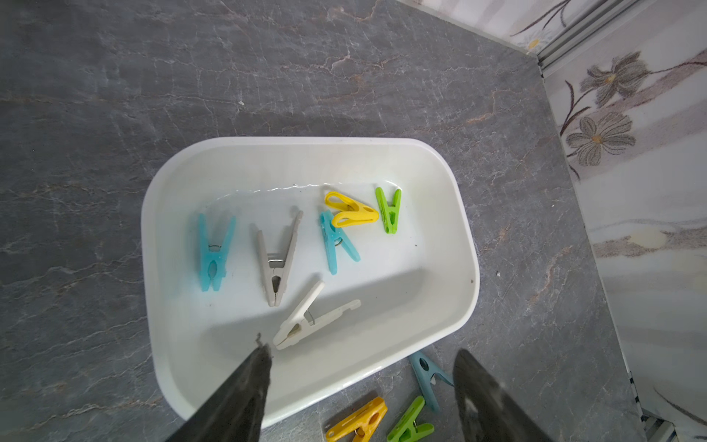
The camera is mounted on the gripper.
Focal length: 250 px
Depth-wise, along the approach, the grey clothespin near (x=276, y=266) lies in front of the fingers by 105 mm.
Seen from the camera, the yellow clothespin near (x=357, y=214) lies at a depth of 235 mm.
The straight-line distance between the gripper tips and the white clothespin near (x=295, y=329) is 129 mm.
Centering the tool tip on the grey clothespin near (x=276, y=266) calls for a sideways translation of 69 mm to the left.
Taken left-right from the claw, the green clothespin near (x=389, y=210) is located 32 mm to the right.
